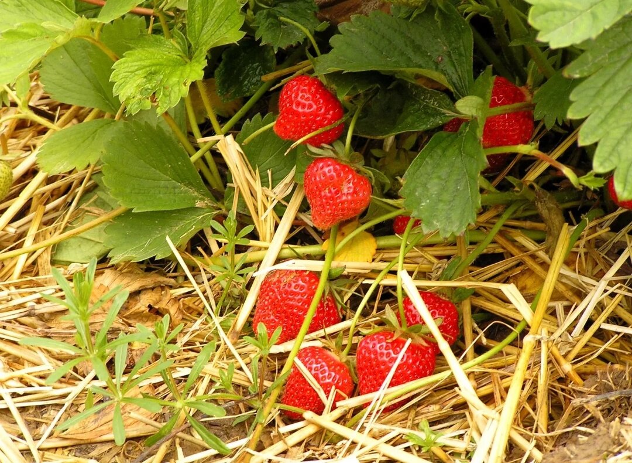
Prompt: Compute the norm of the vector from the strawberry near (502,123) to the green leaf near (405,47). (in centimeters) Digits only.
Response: 5

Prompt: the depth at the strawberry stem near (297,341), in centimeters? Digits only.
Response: 42

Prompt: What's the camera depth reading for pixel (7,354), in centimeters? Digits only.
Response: 46

